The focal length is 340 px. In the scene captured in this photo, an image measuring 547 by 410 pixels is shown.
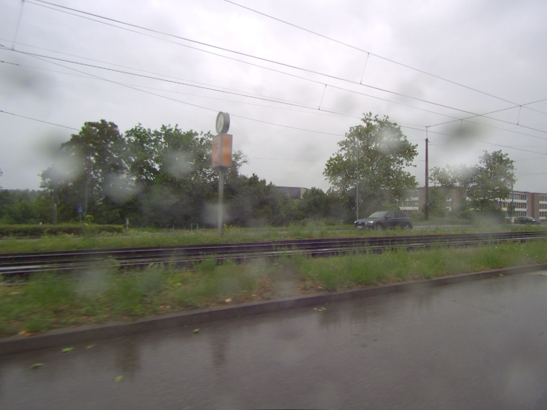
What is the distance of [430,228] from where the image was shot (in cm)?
2188

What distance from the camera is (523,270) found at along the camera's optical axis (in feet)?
26.1

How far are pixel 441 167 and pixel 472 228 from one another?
95.7 ft

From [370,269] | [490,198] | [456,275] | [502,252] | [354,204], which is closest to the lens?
[370,269]

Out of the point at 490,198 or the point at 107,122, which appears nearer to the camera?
the point at 107,122

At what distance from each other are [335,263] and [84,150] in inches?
1464

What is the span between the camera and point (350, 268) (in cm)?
596

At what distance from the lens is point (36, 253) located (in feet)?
33.0

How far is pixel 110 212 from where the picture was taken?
36.9 m

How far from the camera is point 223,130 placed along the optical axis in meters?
14.4

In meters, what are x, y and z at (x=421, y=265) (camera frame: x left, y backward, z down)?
(-3.00, -6.69, 1.18)

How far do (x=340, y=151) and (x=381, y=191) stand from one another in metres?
7.40

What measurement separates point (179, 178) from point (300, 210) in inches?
635

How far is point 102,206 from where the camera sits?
3711cm

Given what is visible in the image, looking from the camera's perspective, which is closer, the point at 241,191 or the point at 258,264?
the point at 258,264

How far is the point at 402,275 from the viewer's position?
6.44 meters

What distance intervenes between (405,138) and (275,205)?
1843 centimetres

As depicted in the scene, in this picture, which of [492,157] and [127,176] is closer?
[127,176]

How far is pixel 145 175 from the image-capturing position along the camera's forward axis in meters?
39.8

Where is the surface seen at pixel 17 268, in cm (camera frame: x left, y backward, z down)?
(569, -778, 137)

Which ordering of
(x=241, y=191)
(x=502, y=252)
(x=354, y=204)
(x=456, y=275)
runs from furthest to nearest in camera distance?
(x=354, y=204), (x=241, y=191), (x=502, y=252), (x=456, y=275)

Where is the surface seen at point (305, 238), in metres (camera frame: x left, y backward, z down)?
(-1.44, -15.15, 1.48)

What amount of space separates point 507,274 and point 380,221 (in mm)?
15044
